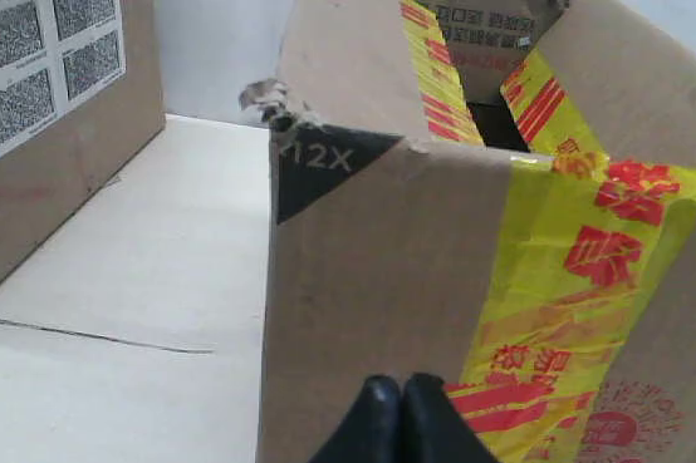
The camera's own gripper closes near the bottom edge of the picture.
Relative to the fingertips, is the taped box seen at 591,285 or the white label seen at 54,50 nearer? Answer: The taped box
